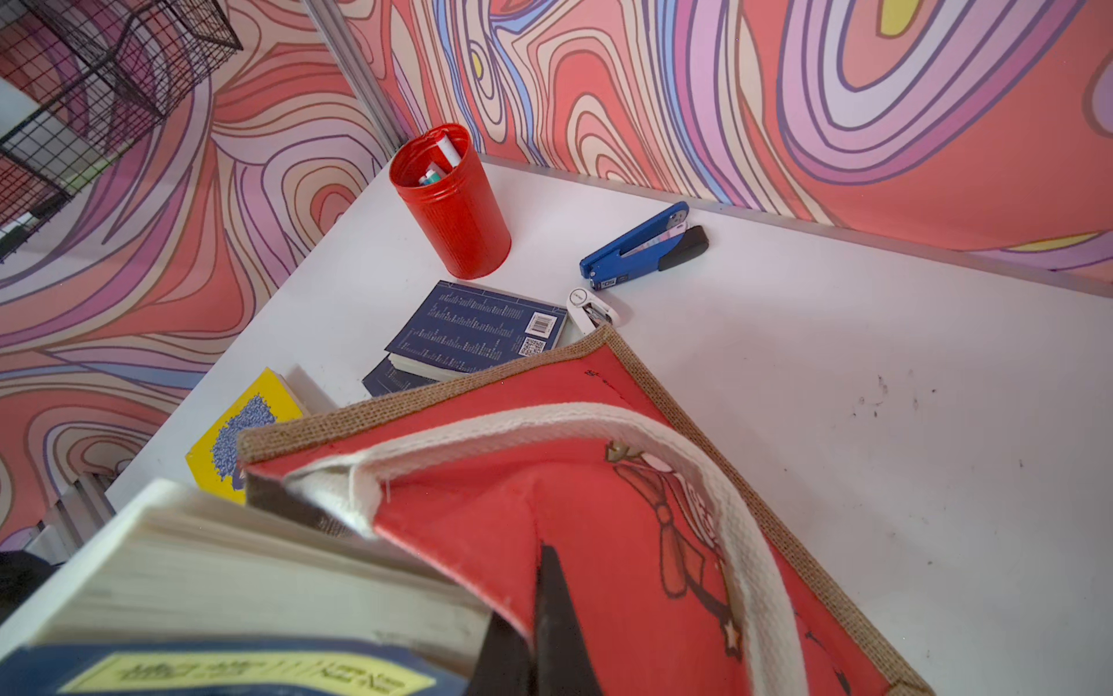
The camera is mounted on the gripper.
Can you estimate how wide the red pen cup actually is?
3.9 inches.
